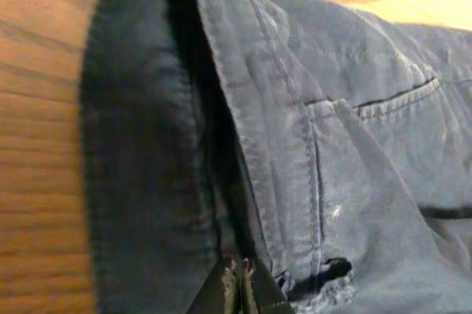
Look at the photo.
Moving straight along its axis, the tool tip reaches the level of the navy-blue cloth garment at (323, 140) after 36 millimeters.
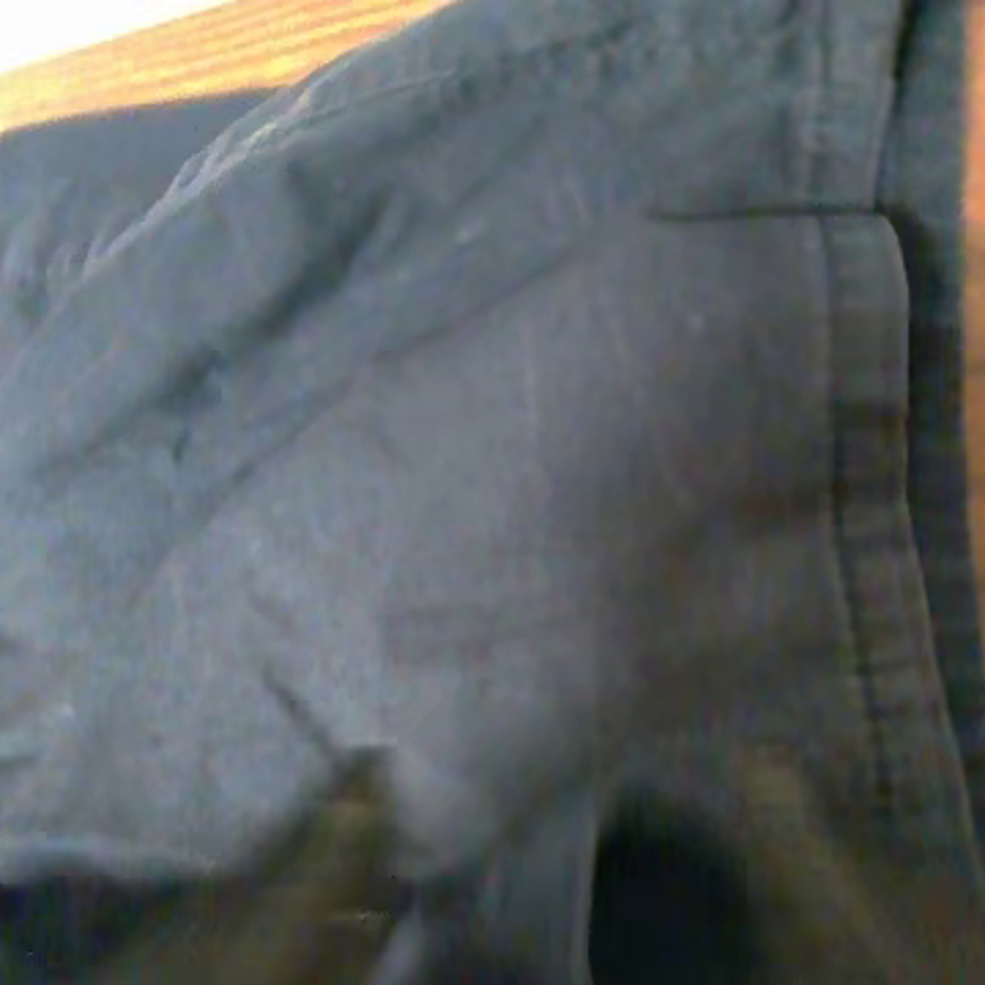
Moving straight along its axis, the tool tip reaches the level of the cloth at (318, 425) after 105 millimeters.
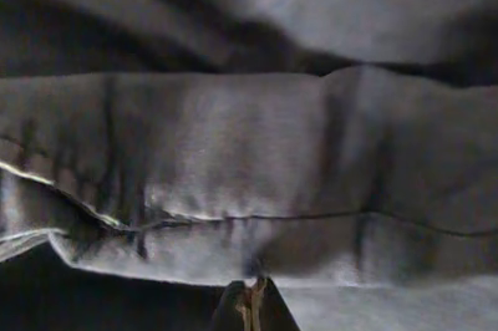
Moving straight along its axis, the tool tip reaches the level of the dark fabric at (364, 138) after 31 millimeters.
